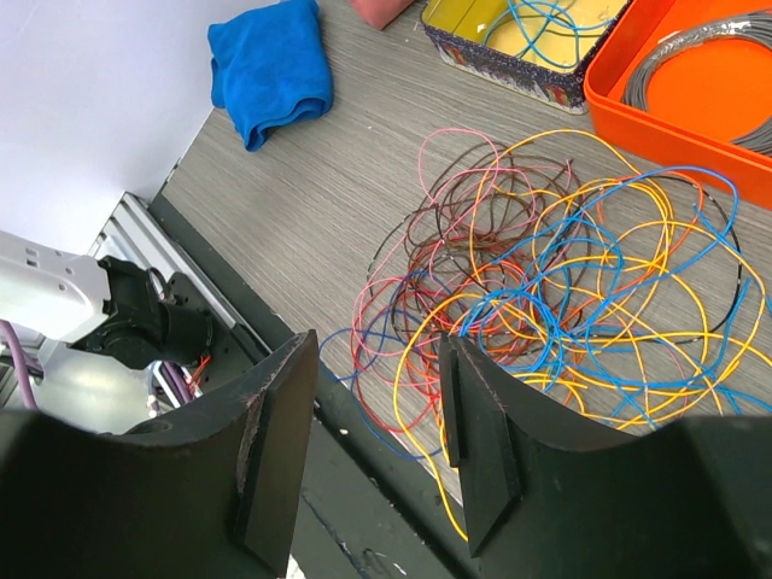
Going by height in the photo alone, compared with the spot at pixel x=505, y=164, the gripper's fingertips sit lower.
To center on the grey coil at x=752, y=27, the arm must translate right.
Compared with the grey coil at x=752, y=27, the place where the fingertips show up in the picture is lower.
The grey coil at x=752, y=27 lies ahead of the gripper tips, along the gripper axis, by 27.0 centimeters.
